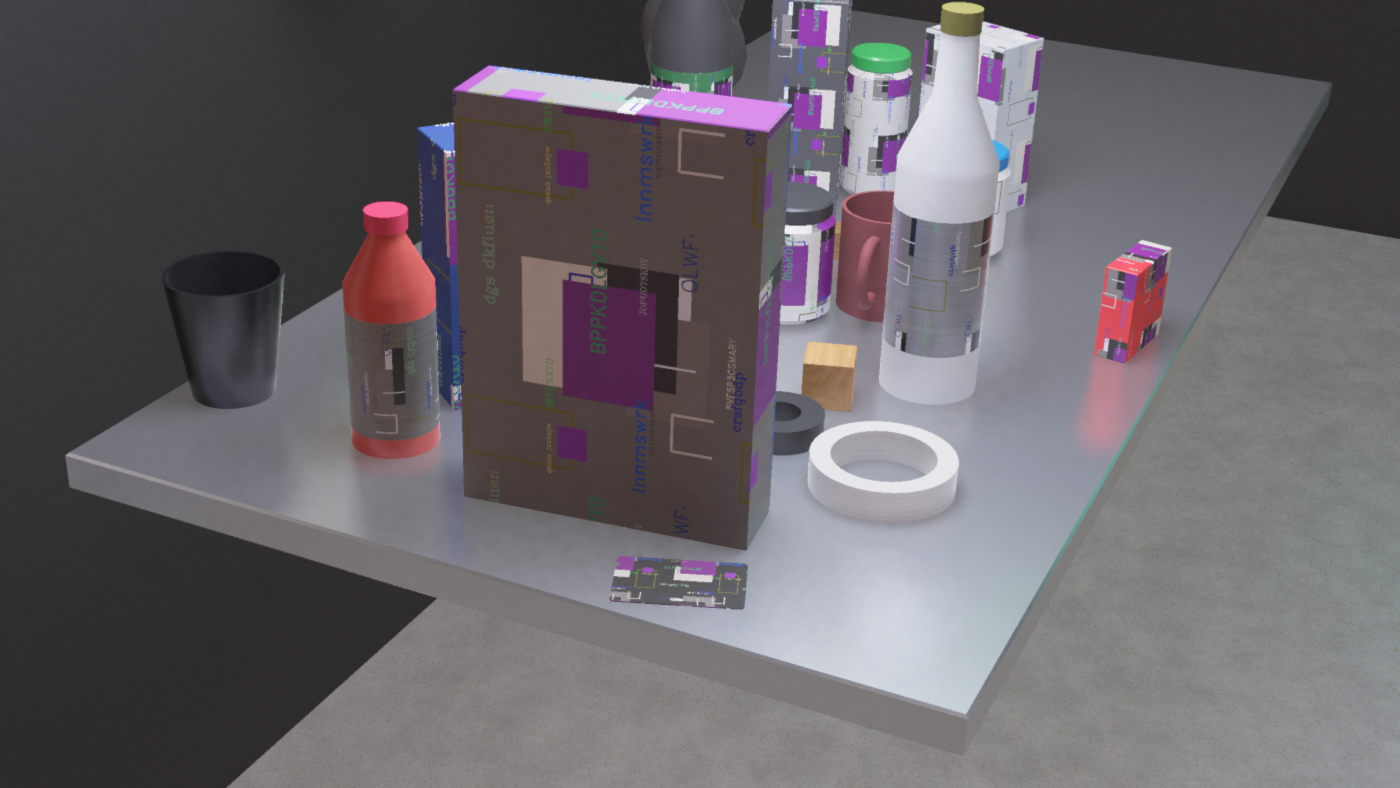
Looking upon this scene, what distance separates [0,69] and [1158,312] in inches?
39.39

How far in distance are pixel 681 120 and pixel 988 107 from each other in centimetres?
69.9

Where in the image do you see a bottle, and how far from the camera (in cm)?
(391,341), 130.1 cm

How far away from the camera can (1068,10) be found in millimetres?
3913

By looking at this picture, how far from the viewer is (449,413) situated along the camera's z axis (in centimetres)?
140.9

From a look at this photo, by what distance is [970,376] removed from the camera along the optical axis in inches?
57.19

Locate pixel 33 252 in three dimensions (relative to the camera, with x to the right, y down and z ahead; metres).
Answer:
(-0.598, -0.127, 1.679)

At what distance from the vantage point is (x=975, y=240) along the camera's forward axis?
1.393m

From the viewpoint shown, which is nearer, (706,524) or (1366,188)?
(706,524)

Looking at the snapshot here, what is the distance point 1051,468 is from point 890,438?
4.72 inches

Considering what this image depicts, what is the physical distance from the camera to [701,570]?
4.004ft

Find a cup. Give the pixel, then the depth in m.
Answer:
(227, 325), 1.363 m

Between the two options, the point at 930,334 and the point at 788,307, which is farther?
the point at 788,307

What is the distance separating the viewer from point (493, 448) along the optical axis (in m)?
1.272

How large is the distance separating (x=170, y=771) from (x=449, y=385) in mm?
855

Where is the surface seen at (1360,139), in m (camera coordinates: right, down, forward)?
(1.332, -0.513, 3.775)

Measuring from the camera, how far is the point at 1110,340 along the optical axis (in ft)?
4.998

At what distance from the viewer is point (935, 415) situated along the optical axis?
1.431m
